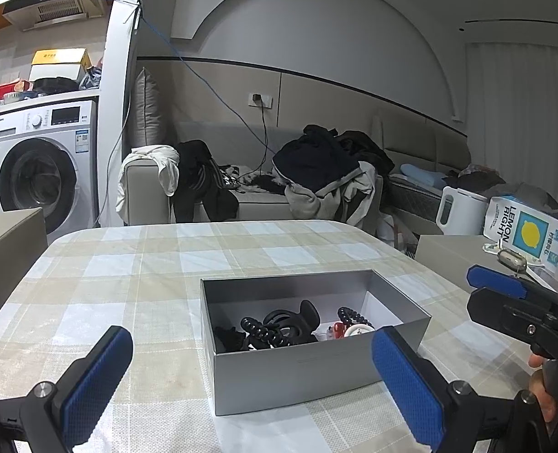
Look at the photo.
Q: How far are pixel (338, 97) and the grey open box at (297, 371) from each other in mm? No need to be exact. Spell it out.
A: Two thousand three hundred five millimetres
Q: How much distance separates the camera from the washing machine in mm? No need to be exact. Spell it out.
A: One thousand five millimetres
Q: Find the table and give the pixel.
A: (142, 284)
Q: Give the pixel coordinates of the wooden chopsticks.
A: Not in view
